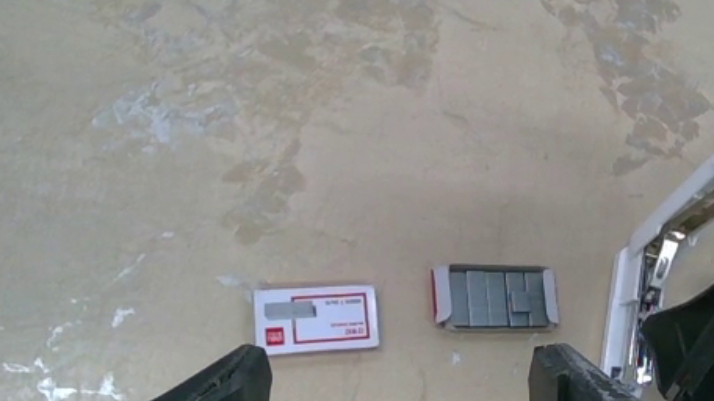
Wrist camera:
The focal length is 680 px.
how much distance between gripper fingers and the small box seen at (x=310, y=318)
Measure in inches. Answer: 9.4 inches
